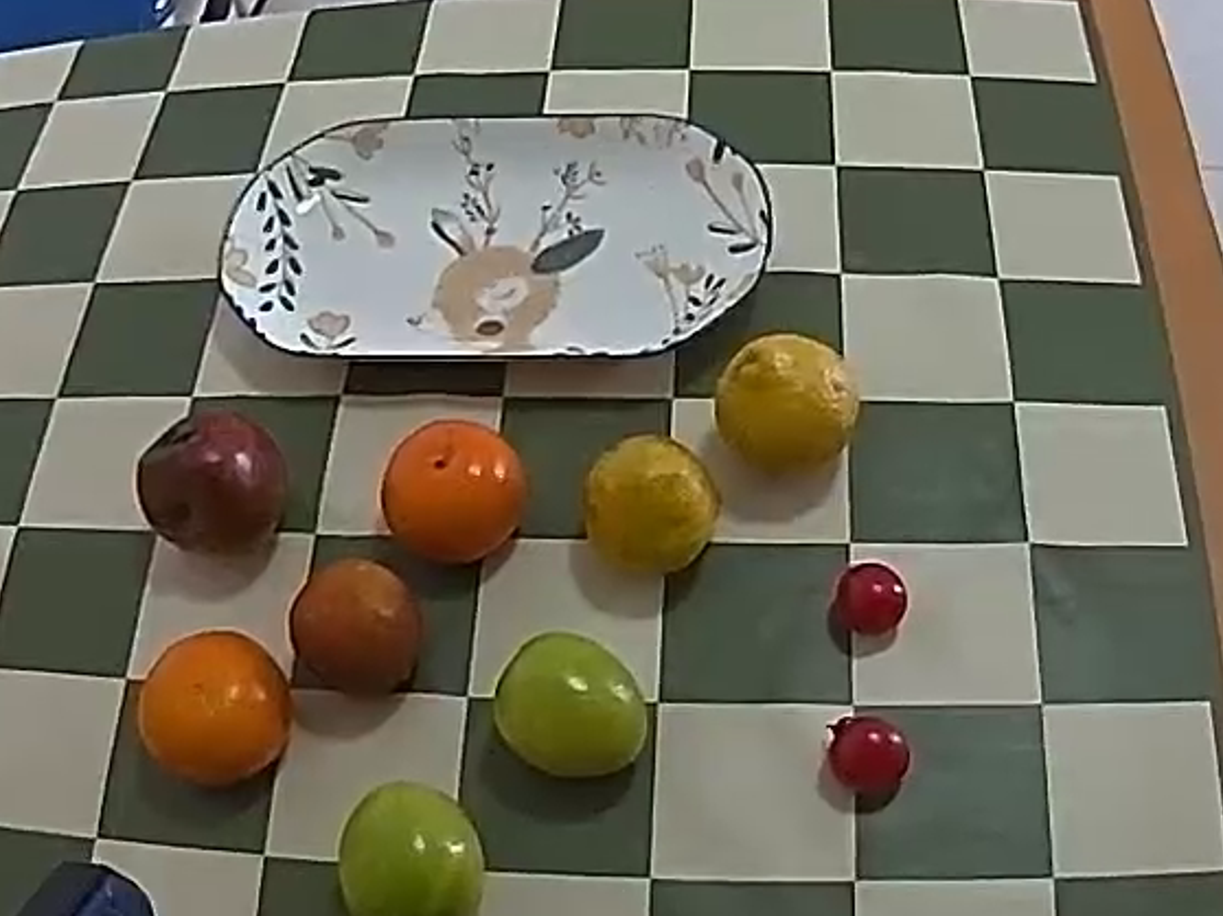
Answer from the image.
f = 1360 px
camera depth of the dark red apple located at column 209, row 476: 22 in.
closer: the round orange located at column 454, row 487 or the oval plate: The round orange.
